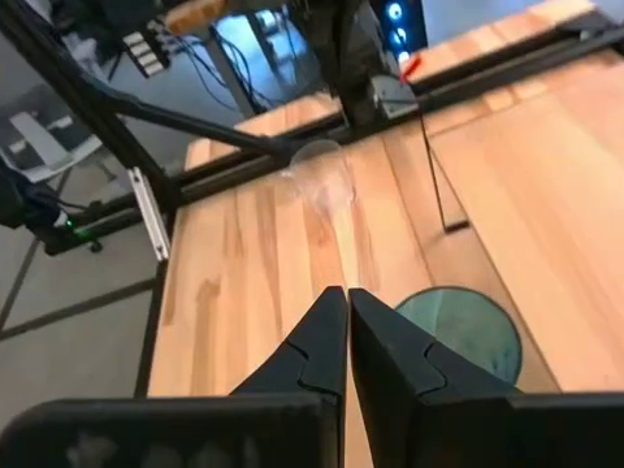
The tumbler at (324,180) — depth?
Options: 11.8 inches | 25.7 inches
25.7 inches
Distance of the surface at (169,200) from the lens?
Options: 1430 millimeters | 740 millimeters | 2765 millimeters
740 millimeters
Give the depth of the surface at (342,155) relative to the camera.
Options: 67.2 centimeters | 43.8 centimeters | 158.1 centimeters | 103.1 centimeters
67.2 centimeters
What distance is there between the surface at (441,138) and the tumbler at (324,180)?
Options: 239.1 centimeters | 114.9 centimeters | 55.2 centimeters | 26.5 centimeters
26.5 centimeters
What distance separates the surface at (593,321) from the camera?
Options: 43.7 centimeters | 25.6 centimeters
25.6 centimeters
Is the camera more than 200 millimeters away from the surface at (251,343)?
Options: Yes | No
Yes
